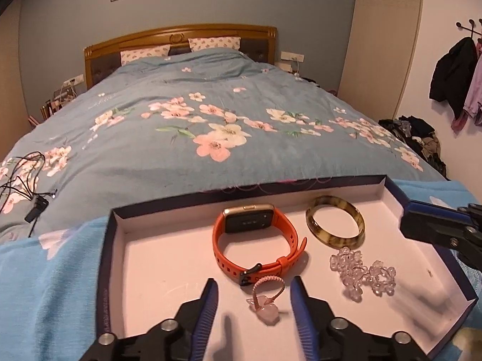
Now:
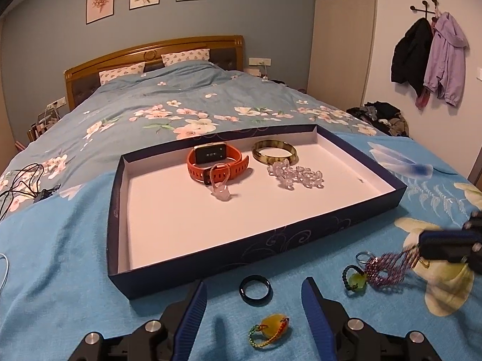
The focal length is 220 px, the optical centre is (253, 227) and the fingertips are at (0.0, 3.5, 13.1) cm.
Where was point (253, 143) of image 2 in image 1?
[309, 199]
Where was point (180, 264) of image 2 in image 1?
out of view
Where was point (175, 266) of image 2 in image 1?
out of view
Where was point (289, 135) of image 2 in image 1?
[352, 189]
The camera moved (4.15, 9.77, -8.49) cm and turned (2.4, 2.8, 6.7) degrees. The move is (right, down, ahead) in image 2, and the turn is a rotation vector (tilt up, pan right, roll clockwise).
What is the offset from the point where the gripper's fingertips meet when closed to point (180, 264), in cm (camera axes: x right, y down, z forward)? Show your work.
Match in image 1: out of view, so can't triangulate
Depth ≈ 13.3 cm
Right of the camera ≈ -4.6 cm
Down from the camera ≈ 2.4 cm
Offset = (right, down, depth) - fingertips = (-4.6, 2.4, 13.3) - (0.0, 3.5, 13.1) = (-4.6, -1.1, 0.2) cm
Between the fingers? maybe
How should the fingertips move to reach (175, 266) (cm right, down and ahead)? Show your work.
Match in image 1: out of view, so can't triangulate
Depth ≈ 13.2 cm
Right of the camera ≈ -5.0 cm
Down from the camera ≈ 2.5 cm
Offset = (right, down, depth) - fingertips = (-5.0, 2.5, 13.2) - (0.0, 3.5, 13.1) = (-5.0, -1.0, 0.1) cm
Between the fingers? maybe
